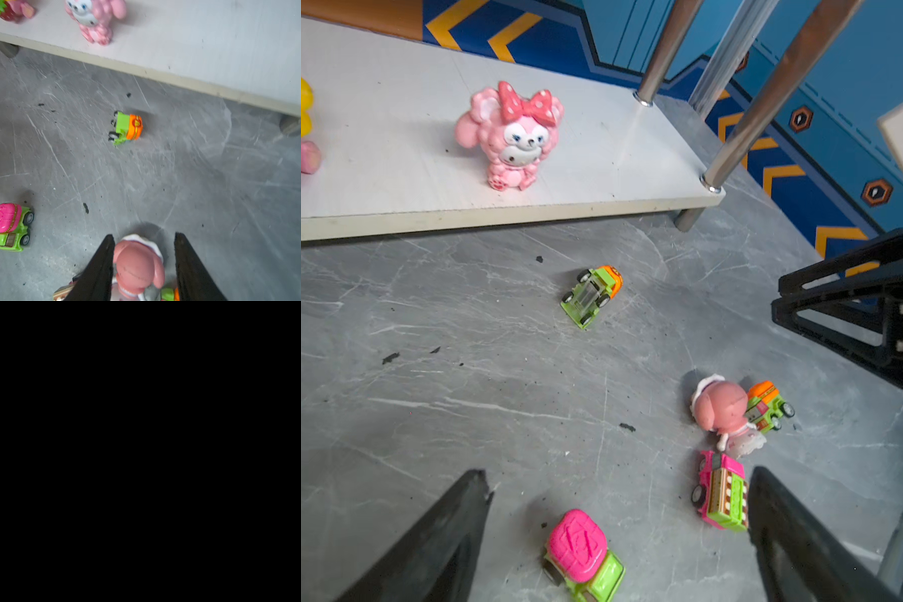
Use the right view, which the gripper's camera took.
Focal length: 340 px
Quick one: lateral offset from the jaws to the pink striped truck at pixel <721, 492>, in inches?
Right 3 in.

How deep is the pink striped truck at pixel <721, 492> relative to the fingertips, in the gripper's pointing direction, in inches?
3 in.

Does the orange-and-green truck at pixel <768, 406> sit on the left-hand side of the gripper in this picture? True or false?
False.

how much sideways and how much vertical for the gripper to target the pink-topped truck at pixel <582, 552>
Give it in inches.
Left 1 in, down 4 in.

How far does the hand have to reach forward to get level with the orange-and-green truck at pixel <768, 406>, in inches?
7 in.

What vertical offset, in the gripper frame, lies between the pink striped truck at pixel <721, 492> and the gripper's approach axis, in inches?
Down 5 in.

